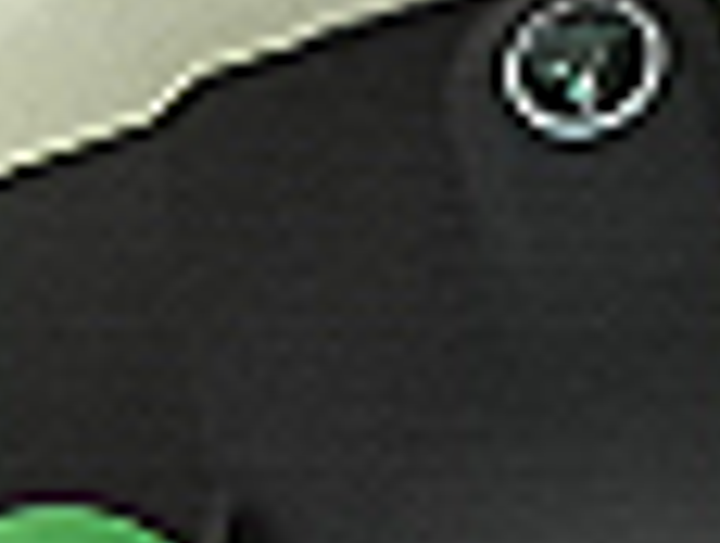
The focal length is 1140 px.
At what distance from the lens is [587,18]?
1.479 feet

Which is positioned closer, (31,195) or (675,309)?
(675,309)

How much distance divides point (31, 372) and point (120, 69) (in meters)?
0.29

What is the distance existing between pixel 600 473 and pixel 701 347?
55 mm

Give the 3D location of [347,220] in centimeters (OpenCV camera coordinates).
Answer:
(-0.6, -1.9, 46.2)

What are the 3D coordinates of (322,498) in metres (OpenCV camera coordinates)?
(-0.014, 0.086, 0.434)

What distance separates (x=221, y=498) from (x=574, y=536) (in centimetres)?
13.0

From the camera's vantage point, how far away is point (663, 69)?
1.471 ft

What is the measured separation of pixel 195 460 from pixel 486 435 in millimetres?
124

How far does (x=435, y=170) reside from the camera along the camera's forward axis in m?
0.46

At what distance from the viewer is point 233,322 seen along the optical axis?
18.09 inches

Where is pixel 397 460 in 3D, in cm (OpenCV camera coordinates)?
(1.3, 7.1, 43.3)

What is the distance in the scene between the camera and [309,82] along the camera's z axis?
0.48m

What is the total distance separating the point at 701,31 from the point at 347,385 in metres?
0.18

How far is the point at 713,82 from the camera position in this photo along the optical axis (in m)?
0.45

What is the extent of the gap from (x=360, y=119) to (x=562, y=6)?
8.3 centimetres

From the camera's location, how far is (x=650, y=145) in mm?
446

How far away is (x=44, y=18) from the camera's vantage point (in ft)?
2.65

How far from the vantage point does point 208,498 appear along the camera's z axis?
0.44 meters
